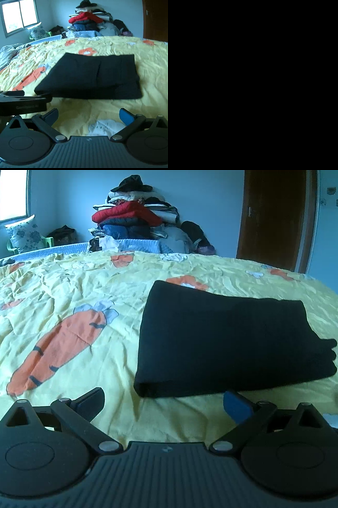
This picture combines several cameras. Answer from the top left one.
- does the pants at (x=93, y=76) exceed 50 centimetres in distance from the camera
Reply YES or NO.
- NO.
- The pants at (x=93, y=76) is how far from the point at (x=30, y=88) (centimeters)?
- 21.8 centimetres.
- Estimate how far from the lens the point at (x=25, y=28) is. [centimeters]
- 186.1 centimetres.
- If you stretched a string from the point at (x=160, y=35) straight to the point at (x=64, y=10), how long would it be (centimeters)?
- 264.0 centimetres.
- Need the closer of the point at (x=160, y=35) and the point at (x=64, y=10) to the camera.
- The point at (x=160, y=35).
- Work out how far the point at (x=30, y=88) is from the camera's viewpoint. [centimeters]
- 29.4 centimetres.
